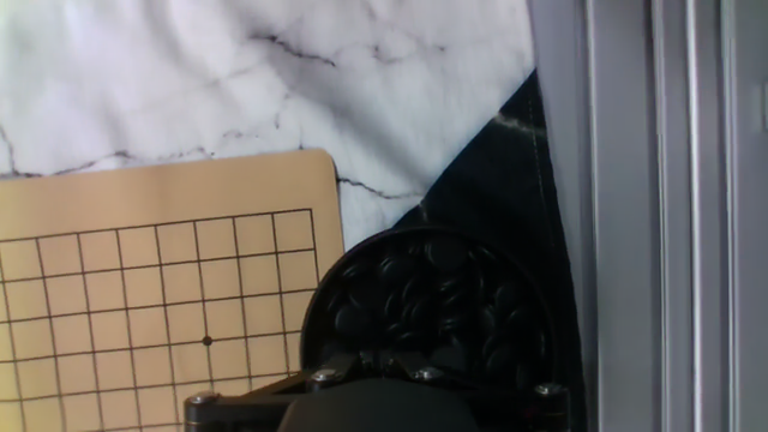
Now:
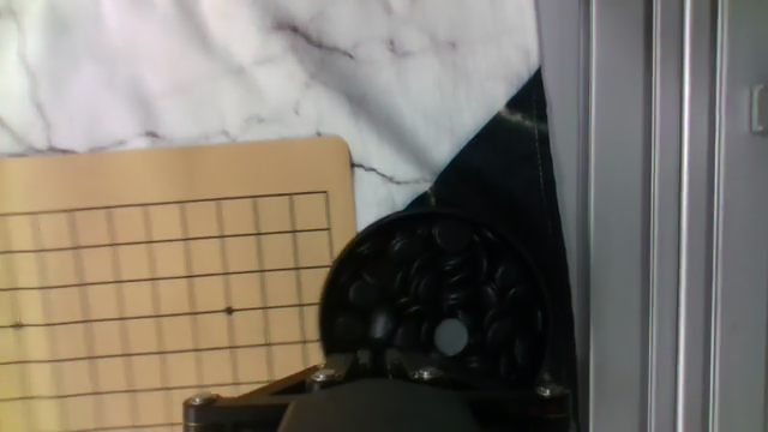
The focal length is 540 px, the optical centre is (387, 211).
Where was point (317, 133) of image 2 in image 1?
[299, 147]
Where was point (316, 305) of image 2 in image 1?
[300, 332]
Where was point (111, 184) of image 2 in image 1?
[79, 208]
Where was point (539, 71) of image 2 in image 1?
[534, 74]
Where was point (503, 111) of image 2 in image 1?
[497, 117]
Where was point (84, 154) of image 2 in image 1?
[49, 177]
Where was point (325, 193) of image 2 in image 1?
[310, 211]
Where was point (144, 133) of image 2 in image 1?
[114, 153]
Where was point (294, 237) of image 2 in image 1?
[277, 258]
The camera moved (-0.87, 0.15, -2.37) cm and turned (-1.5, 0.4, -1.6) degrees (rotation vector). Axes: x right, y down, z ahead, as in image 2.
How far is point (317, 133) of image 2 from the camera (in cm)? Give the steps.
Match in image 1: (299, 147)
Lens distortion: small
With the camera's turn undone = (299, 147) rotated by (1.5, -0.4, 1.6) degrees = (297, 130)
Disparity in x = 297 - 317 = -20 px
Pixels from centre = 297 - 387 = -90 px
Depth = (focal length * move right - pixels from centre * move ahead) / disparity = (540 * (-0.87) - (-90) * (-2.37)) / (-20) = (-469.8 - 213.3) / (-20) = -683.1 / (-20) = 34.2 cm
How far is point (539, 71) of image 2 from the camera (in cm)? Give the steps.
Match in image 1: (534, 74)
Lens distortion: small
With the camera's turn undone = (534, 74) rotated by (1.5, -0.4, 1.6) degrees = (535, 63)
Disparity in y = 63 - 71 = -8 px, too small to triangulate
Estimated depth ≈ 33.5 cm
